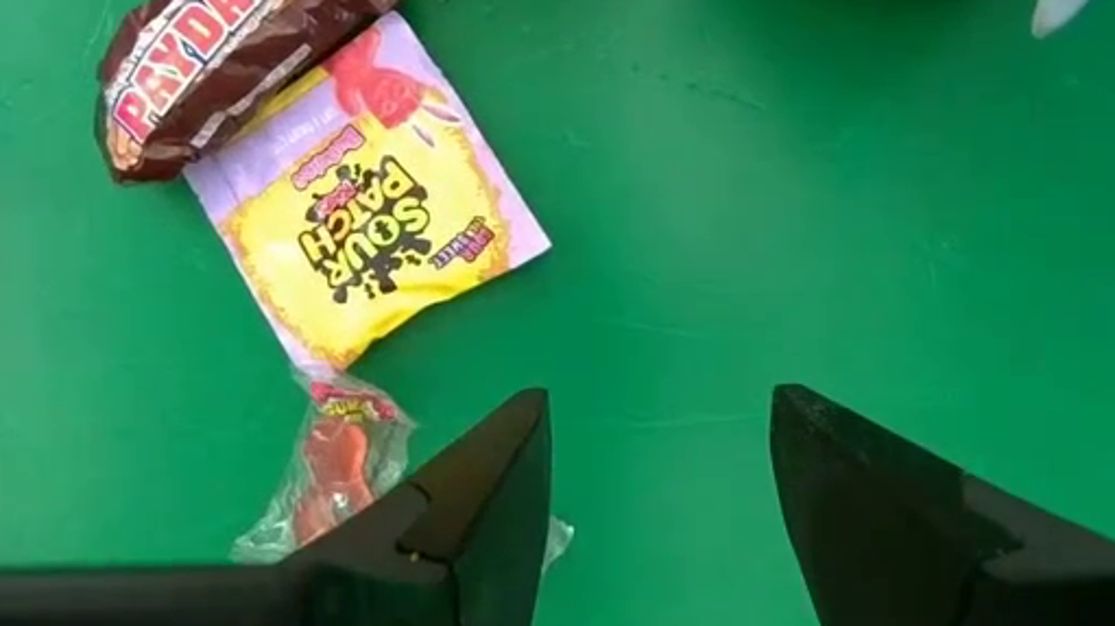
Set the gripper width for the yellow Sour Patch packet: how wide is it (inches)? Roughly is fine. 3
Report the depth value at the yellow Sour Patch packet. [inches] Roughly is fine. 8
